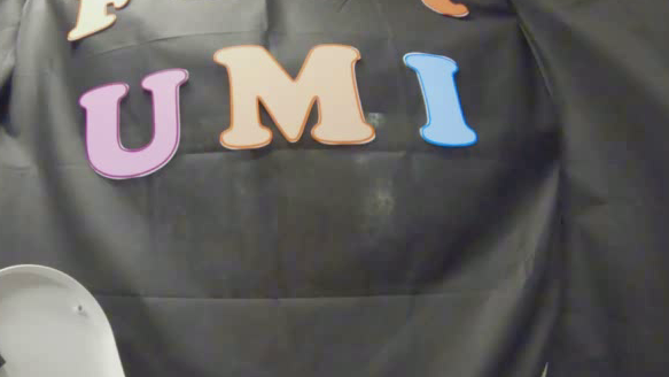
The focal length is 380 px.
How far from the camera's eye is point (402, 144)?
858 millimetres

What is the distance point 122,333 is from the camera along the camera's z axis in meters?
0.691

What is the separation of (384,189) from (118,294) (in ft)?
2.166

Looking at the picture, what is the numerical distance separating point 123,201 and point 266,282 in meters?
0.389

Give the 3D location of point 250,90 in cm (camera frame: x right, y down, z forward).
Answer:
(-17.1, -25.7, 80.3)

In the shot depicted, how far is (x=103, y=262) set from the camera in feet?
2.355

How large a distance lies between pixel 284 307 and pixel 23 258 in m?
0.666

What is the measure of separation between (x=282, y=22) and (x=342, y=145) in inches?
15.43

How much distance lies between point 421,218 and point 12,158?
1.043m

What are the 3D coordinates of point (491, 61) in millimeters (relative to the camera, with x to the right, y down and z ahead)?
(464, -439, 961)

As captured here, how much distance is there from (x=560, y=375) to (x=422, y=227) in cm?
67.5

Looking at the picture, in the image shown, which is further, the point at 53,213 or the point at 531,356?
the point at 531,356

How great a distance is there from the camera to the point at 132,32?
80.2 cm

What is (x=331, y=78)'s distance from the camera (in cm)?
83.8

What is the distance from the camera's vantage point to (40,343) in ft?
1.387

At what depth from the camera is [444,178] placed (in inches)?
34.21

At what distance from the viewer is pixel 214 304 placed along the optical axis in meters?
0.744

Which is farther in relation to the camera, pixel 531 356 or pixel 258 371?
pixel 531 356

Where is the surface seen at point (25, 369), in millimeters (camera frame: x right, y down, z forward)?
(-482, 304, 375)

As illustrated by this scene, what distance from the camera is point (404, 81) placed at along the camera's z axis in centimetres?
88.7
